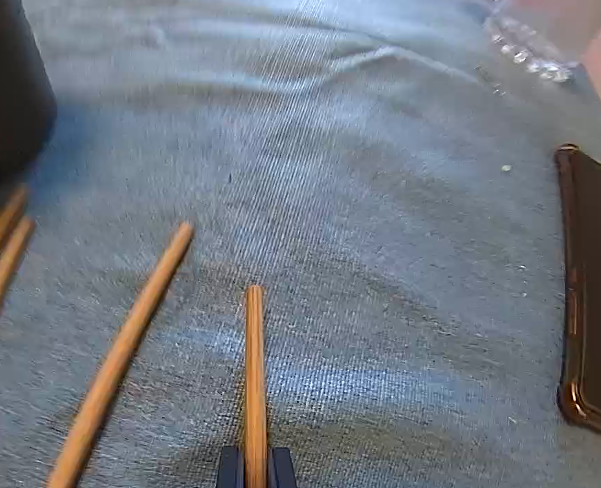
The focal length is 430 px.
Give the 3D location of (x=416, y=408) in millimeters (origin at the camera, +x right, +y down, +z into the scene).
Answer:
(41, 54, 133)

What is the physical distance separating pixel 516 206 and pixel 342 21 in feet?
0.51

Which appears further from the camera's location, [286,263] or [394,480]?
[286,263]

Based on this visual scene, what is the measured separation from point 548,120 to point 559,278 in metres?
0.12

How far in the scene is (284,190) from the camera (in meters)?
0.17

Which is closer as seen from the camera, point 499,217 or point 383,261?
point 383,261

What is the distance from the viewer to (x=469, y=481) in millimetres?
123

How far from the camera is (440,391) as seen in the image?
5.42 inches

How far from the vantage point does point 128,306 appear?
13.5cm

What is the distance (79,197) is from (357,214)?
0.11 m

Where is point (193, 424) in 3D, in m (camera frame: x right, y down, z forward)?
(-0.033, 0.055, 0.119)

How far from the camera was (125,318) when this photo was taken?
0.13m

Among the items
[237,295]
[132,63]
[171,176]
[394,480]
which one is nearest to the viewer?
[394,480]

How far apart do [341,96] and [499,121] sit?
0.315 ft

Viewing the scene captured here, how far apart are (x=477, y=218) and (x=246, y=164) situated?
103mm

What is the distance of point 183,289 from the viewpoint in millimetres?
142

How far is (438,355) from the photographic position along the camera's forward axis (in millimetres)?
144

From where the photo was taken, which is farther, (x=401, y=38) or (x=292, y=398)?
(x=401, y=38)

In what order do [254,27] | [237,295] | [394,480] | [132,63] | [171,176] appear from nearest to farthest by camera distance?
[394,480] < [237,295] < [171,176] < [132,63] < [254,27]

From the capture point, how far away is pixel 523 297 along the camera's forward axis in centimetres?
16.4

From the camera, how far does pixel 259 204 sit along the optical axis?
0.16 meters

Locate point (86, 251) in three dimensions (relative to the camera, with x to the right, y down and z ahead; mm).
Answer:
(-79, 0, 144)

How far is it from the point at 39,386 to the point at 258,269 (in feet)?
0.28
